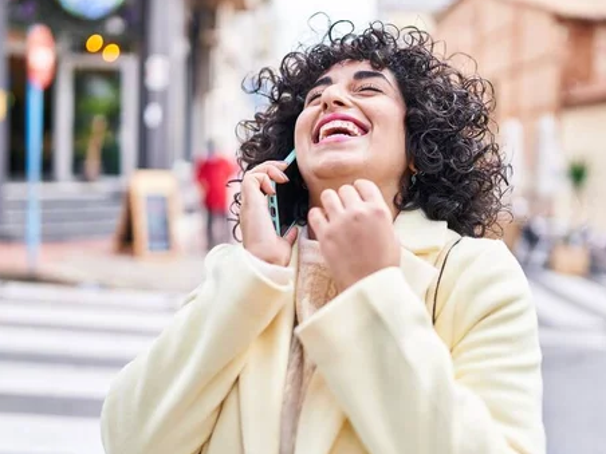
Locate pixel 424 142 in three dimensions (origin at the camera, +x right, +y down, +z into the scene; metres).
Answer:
(0.25, -0.17, 1.73)

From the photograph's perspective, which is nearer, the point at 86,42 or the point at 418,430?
the point at 418,430

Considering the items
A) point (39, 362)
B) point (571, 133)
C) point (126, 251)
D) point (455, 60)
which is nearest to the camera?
point (455, 60)

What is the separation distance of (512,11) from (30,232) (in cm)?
2399

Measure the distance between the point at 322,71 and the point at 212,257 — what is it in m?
0.48

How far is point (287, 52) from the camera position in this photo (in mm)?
2021

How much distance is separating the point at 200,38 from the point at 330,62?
831 inches

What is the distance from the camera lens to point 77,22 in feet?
50.8

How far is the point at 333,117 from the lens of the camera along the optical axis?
1645mm

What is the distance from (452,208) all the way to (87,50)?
635 inches

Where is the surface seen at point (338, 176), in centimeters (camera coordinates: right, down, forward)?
(7, -10, 163)

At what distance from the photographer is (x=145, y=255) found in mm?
12724

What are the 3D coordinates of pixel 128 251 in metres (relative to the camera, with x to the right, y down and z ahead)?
(-2.69, 0.37, 13.10)

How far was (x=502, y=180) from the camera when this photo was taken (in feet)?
6.48

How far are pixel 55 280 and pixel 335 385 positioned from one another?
974 centimetres

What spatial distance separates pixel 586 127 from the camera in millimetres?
23411

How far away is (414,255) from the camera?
62.8 inches

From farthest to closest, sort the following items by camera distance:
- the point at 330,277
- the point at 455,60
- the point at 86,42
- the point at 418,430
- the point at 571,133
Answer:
1. the point at 571,133
2. the point at 86,42
3. the point at 455,60
4. the point at 330,277
5. the point at 418,430

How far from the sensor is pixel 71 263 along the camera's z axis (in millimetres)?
11842

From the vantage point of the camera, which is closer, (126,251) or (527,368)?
(527,368)

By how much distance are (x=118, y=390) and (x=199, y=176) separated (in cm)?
1225

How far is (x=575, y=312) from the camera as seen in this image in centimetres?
1083
